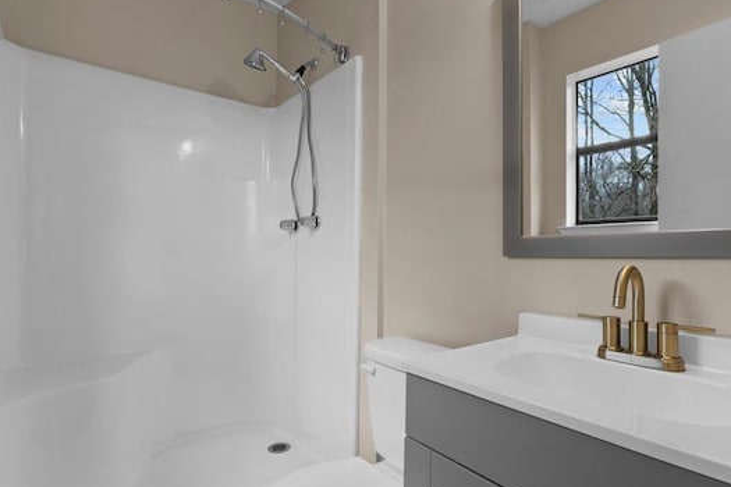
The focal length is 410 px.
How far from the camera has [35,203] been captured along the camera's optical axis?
1.62 m

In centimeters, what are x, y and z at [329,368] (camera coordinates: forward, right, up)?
(176, -15, -54)

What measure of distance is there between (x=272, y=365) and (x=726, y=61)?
2.04m

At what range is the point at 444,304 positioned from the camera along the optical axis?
129 cm

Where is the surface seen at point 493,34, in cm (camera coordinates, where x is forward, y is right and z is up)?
(118, 37, 60)

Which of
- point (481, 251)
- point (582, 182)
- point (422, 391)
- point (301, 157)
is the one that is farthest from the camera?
point (301, 157)

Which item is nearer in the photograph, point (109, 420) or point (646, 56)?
point (646, 56)

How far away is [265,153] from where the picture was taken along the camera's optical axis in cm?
221

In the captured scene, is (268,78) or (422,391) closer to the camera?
(422,391)

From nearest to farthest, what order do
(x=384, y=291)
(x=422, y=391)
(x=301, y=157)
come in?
(x=422, y=391) → (x=384, y=291) → (x=301, y=157)

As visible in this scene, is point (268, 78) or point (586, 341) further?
point (268, 78)

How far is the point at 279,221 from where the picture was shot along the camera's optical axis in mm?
2151

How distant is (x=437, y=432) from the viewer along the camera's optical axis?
0.75 meters

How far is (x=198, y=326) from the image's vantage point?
198 cm

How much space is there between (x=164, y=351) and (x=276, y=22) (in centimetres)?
181

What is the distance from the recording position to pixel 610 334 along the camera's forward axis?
83 centimetres

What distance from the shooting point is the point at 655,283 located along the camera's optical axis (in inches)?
32.9

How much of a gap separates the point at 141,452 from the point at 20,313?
0.75 meters

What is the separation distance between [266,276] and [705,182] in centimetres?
182

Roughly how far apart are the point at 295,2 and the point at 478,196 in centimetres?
161

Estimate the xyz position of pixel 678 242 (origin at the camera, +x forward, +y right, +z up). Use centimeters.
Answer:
(80, 62, 0)

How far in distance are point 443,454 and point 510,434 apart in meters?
0.16

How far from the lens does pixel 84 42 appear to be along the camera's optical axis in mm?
1782
